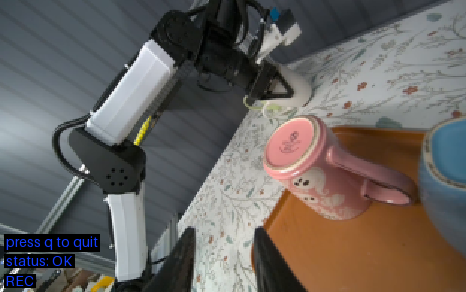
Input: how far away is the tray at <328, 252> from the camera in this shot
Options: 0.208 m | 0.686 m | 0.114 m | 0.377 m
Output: 0.208 m
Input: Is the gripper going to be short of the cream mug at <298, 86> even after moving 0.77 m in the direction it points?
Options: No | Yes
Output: No
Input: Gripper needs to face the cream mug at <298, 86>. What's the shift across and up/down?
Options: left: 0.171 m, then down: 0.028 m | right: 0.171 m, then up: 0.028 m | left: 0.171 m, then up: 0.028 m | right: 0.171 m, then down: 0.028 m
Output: right: 0.171 m, then up: 0.028 m
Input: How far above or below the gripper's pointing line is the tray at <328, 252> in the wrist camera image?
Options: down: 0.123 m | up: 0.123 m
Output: down: 0.123 m
